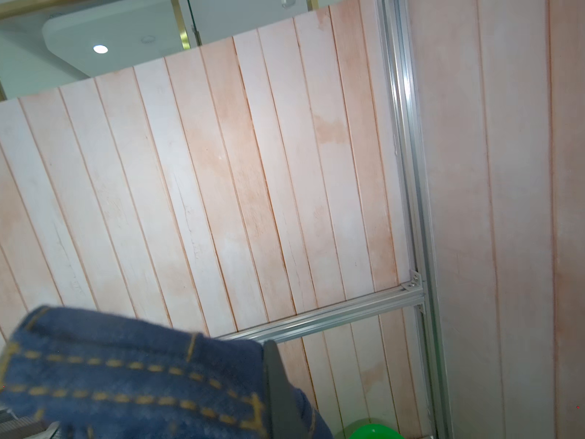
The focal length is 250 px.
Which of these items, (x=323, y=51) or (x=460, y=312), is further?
(x=460, y=312)

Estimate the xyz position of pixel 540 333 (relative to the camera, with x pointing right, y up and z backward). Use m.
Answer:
(0.344, -0.149, -0.400)

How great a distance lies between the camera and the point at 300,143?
49.1cm

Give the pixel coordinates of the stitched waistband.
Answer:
[133, 372]

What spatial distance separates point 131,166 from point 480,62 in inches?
22.87

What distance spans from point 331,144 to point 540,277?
35.2 centimetres

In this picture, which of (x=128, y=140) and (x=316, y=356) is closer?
(x=128, y=140)

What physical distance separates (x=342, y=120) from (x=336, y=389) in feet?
1.900

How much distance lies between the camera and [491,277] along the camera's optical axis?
44.5cm

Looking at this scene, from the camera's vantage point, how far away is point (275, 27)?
44.5 cm

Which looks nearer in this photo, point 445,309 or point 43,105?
point 43,105

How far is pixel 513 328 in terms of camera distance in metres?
0.437

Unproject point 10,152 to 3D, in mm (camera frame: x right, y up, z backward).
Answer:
(-539, 121, -395)

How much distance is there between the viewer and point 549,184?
337mm

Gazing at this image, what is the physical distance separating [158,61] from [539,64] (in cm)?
54.1

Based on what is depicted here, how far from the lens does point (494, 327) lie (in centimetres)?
47.1

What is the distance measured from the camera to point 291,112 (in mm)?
477

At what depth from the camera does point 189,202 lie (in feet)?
1.565
